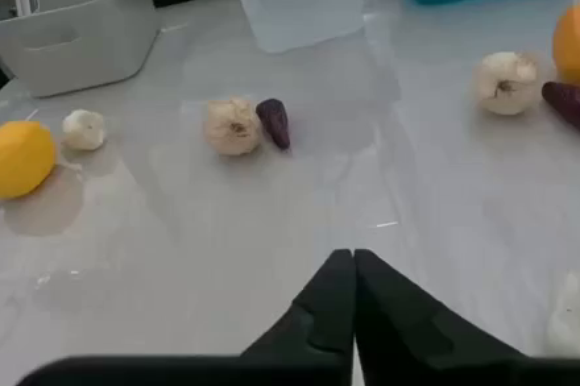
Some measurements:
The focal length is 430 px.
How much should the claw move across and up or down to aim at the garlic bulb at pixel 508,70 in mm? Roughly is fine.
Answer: 111 mm to the right, then 33 mm up
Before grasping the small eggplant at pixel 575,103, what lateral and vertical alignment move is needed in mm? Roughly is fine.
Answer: 152 mm to the right, then 15 mm up
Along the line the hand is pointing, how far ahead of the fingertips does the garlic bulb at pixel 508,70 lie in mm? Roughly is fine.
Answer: 184 mm
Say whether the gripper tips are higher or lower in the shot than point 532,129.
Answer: lower
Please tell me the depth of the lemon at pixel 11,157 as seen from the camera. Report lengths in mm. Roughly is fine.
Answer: 295 mm
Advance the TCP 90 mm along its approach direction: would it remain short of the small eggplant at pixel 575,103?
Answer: yes
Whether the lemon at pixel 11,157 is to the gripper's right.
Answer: no
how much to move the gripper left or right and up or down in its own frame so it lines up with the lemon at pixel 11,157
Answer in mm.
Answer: 223 mm to the left, then 25 mm down
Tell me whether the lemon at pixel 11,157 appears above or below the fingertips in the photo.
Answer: above
